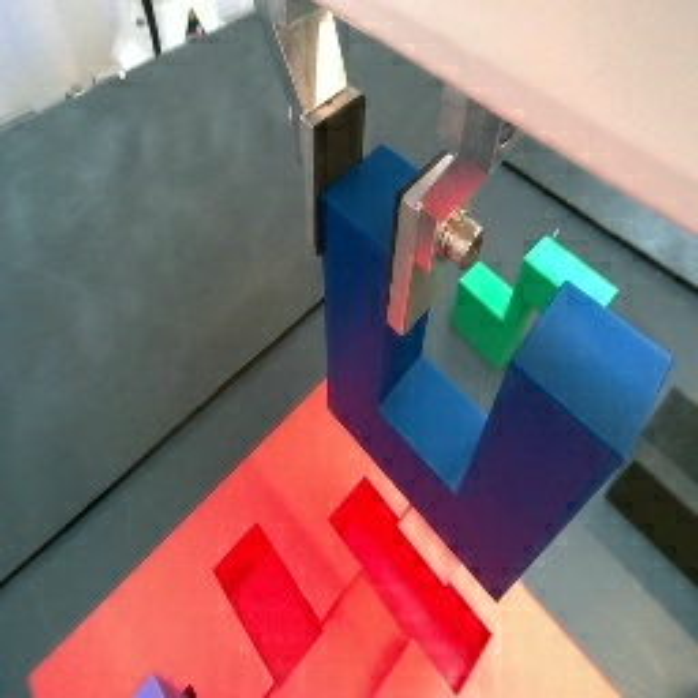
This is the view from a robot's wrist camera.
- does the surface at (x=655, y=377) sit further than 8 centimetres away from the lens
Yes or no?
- yes
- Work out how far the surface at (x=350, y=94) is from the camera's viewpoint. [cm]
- The depth is 13.1 centimetres.
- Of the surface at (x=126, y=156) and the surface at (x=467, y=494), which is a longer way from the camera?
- The surface at (x=126, y=156) is more distant.
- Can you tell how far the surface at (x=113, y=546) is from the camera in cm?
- Looks like 32.0 centimetres.
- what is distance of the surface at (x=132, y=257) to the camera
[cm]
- Looks like 34.0 centimetres.
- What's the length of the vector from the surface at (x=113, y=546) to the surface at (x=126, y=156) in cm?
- Straight line: 22.7 centimetres.
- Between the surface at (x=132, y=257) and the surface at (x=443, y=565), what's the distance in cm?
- Estimated: 29.0 centimetres.
